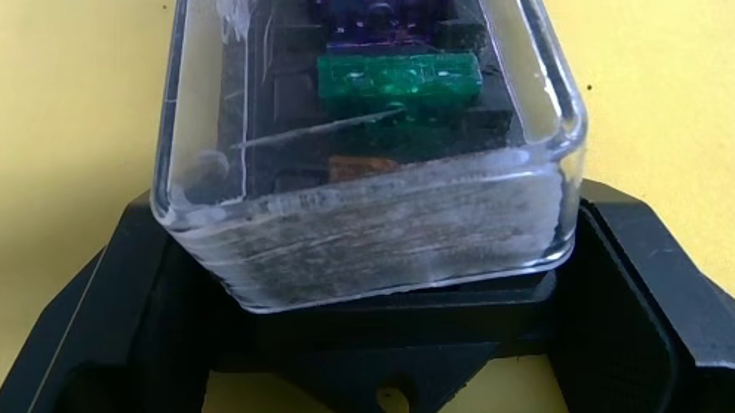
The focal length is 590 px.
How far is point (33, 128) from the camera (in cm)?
12.2
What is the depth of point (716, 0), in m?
0.13
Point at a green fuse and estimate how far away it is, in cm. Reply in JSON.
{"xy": [426, 85], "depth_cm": 6.6}
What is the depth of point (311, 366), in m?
0.07
